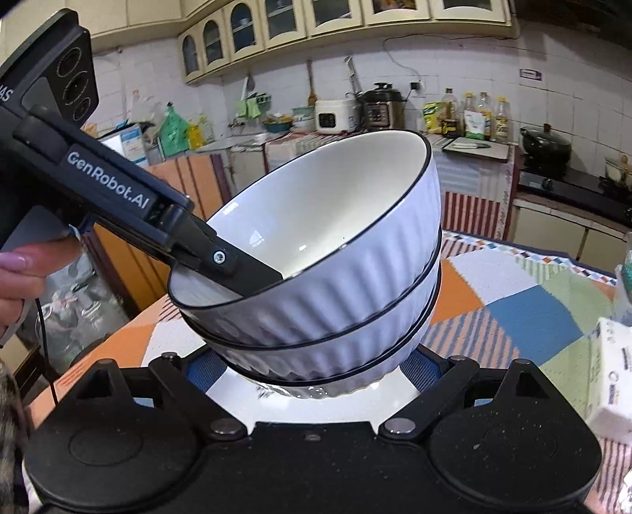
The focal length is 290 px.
Q1. What distance is the spot at [323, 45] from the camera at? Roughly is fine. Write numbers in words.
A1. One hundred forty-one centimetres

Q2. Let me know the depth of the patchwork-covered bench at [525, 316]. Roughly is fine. Write numbers in words.
A2. Thirty-two centimetres

Q3. Compare the spot at [173, 182] with the spot at [245, 51]: which one is closer to the camera?
A3. The spot at [173, 182]

Q4. whether the spot at [243, 139] is farther from the viewer than the spot at [380, 69]
(yes/no)
A4. Yes

Q5. Which is the far one, the spot at [374, 175] or the spot at [444, 250]?
A5. The spot at [444, 250]

